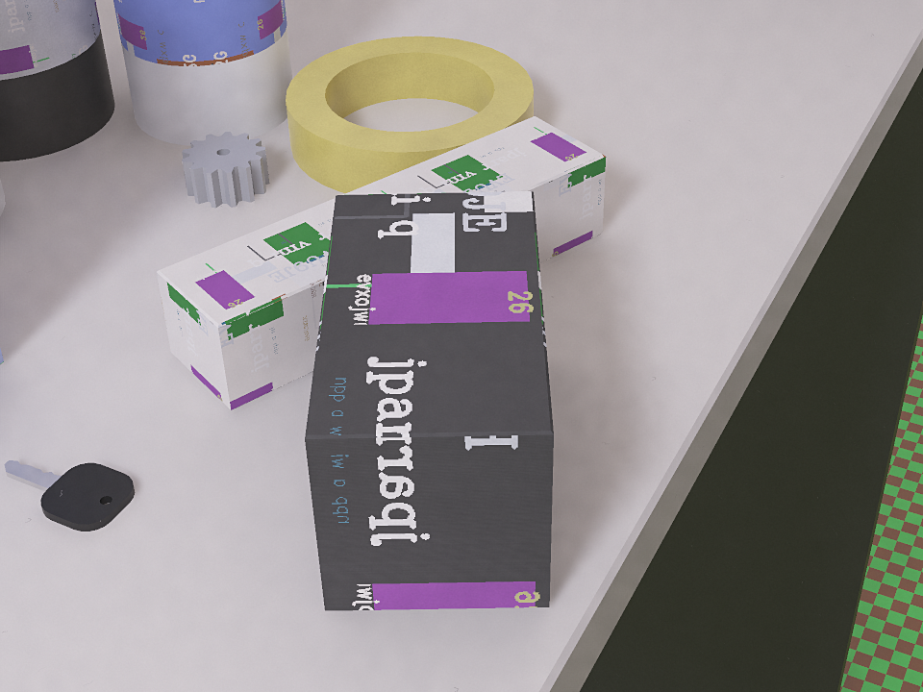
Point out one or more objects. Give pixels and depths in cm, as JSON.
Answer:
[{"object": "box", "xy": [432, 406], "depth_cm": 38.9}, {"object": "key", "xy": [78, 493], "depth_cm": 46.1}]

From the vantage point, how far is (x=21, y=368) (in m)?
0.520

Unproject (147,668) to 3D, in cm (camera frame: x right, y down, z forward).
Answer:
(-9.0, 9.3, 40.8)

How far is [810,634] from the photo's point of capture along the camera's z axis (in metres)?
1.243

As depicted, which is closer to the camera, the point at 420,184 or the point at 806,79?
the point at 420,184

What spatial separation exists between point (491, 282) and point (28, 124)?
0.961ft

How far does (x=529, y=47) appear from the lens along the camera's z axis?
721 mm

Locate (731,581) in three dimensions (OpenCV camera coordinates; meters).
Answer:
(0.238, 0.208, 1.252)

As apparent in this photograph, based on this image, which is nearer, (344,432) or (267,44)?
(344,432)

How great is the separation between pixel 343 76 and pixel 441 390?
11.73 inches

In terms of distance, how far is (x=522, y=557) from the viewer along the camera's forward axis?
40.9 centimetres

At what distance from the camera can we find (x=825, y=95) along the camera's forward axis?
0.673 m

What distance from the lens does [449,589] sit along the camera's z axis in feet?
1.368

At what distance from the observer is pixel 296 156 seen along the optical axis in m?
0.630

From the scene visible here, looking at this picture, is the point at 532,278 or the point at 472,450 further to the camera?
the point at 532,278

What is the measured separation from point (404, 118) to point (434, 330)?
0.268 metres

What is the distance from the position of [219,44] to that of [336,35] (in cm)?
12.8

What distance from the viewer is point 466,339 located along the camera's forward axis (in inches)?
16.26
